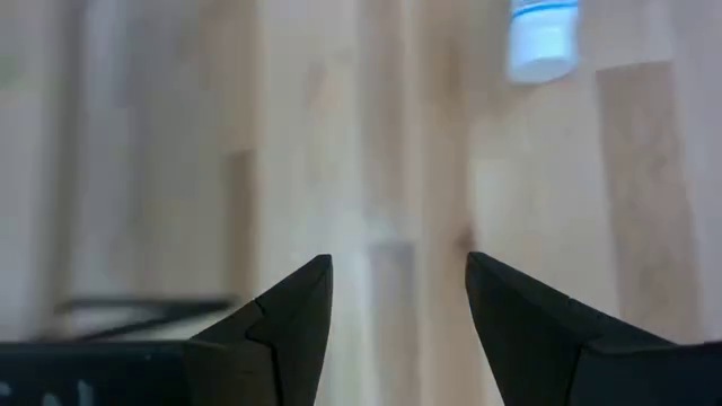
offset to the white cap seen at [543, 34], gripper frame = 0.10 m to the right, then 0.08 m up, then 0.15 m forward
